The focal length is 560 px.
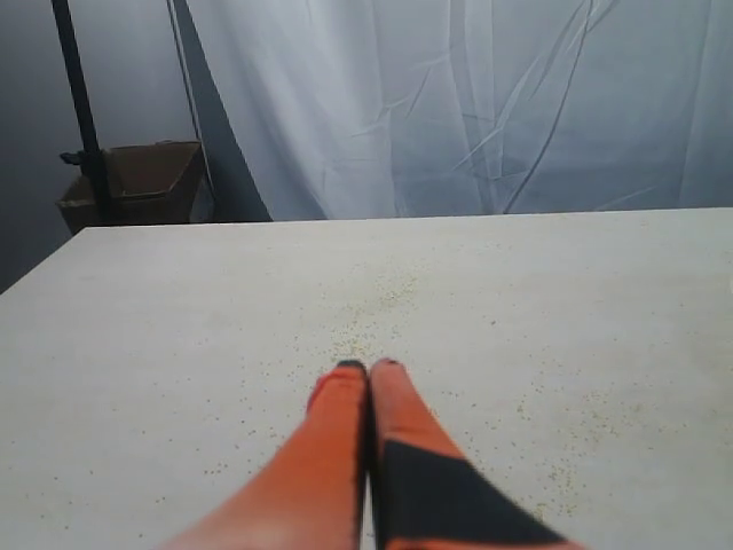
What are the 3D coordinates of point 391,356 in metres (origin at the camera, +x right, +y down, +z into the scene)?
(0.021, 0.086, 0.451)

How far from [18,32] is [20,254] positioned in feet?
1.49

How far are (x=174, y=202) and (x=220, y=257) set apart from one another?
0.24 metres

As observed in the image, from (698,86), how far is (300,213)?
573 mm

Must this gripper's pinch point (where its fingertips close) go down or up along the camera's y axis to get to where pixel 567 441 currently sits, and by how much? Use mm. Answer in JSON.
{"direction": "down", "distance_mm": 91}

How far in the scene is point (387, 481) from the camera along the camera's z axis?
3.04 inches

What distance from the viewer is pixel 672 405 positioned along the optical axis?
38.4cm

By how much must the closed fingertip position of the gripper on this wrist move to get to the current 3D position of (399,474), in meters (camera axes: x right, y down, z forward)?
(0.003, -0.002, -0.044)

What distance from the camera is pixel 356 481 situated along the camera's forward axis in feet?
0.25

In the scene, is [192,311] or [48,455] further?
[192,311]

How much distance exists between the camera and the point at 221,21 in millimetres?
797

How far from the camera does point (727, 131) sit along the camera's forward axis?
2.447ft

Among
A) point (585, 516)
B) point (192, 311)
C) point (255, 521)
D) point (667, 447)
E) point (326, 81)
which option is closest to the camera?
point (255, 521)

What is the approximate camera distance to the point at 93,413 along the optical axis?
0.42 metres

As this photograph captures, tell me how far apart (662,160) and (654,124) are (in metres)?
0.06

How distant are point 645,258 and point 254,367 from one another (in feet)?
1.29

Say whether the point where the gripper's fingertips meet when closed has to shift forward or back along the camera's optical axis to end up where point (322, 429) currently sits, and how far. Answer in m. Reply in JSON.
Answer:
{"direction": "back", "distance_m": 0.033}

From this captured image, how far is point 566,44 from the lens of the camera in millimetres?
714

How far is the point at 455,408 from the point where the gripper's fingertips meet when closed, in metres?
0.29

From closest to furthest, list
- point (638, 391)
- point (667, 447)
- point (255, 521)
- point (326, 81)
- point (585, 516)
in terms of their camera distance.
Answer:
point (255, 521)
point (585, 516)
point (667, 447)
point (638, 391)
point (326, 81)

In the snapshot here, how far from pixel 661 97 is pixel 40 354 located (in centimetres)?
76.0

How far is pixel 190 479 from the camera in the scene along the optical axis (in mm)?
355

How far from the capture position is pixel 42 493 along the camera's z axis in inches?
13.92

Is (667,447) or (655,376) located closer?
(667,447)

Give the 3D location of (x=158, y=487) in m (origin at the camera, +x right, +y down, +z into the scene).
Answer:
(-0.127, 0.147, 0.351)

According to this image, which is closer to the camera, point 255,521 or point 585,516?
point 255,521

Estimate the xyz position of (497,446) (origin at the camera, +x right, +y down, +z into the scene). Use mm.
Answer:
(85, 126, 362)
